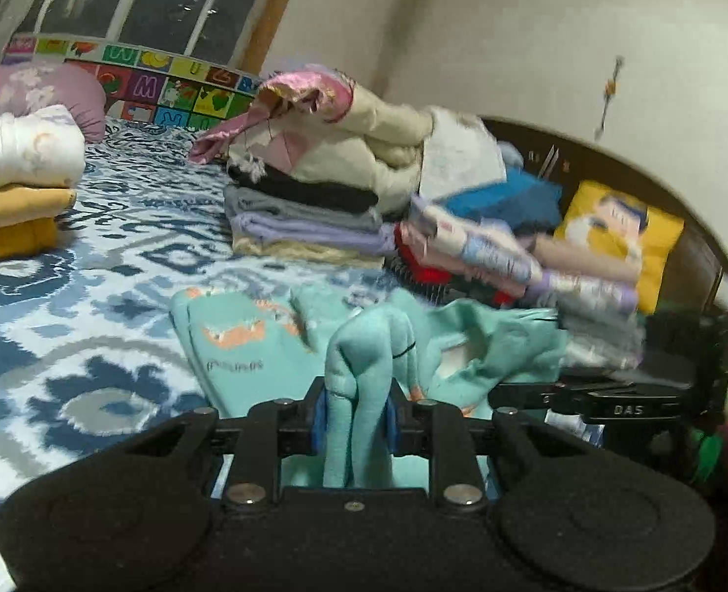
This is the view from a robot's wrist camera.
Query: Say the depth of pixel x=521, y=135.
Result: Pixel x=521, y=135 sits 127.3 centimeters from the camera.
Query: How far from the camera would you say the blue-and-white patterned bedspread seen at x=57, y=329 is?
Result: The camera is separated from the blue-and-white patterned bedspread seen at x=57, y=329 by 19.9 centimeters.
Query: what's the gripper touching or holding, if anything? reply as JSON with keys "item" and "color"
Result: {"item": "folded-up bit of a cloth or garment", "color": "mint green"}
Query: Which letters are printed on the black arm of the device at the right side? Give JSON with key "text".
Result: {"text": "DAS"}
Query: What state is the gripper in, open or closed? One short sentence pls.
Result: The gripper is closed on some fabric.
